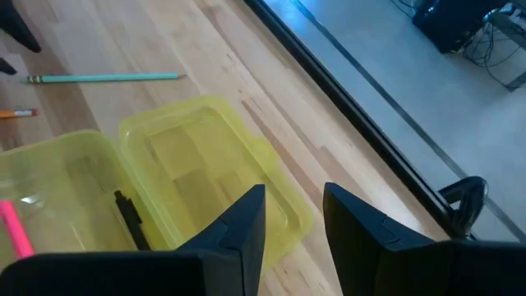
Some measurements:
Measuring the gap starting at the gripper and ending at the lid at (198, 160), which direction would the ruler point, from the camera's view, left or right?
left

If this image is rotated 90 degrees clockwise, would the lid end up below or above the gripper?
above

